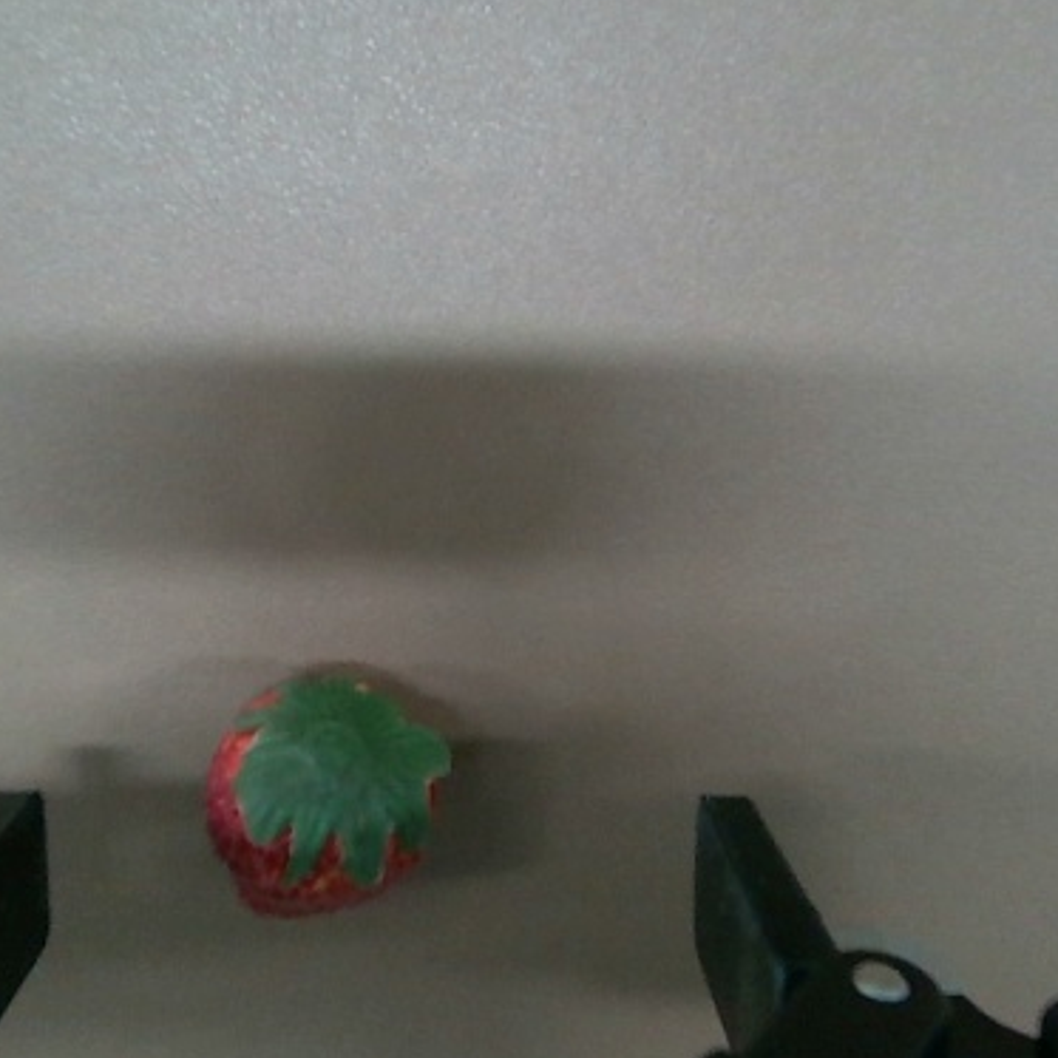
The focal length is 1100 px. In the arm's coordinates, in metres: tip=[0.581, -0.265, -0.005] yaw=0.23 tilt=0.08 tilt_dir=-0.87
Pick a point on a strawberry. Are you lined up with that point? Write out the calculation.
Strawberry: pixel (324, 775)
Spot straight below the gripper: (373, 819)
Gap right in the image ≈ -0.006 m
Gap up in the image ≈ 0.014 m
Image right, in the arm's axes = (cos(yaw), sin(yaw)) = (cos(0.23), sin(0.23)) = (0.974, 0.228)
Image up, in the arm's axes = (-sin(yaw), cos(yaw)) = (-0.228, 0.974)
Move = gap right × image right + gap up × image up = -0.006 × (0.974, 0.228) + 0.014 × (-0.228, 0.974) = (-0.009, 0.012) m
Goal = tip + move = (0.581, -0.265) + (-0.009, 0.012) = (0.572, -0.253) m
Length of the move = √((-0.009)² + 0.012²) = 0.015 m
Lined up (within 0.02 m)? 0.015 < 0.02, so yes
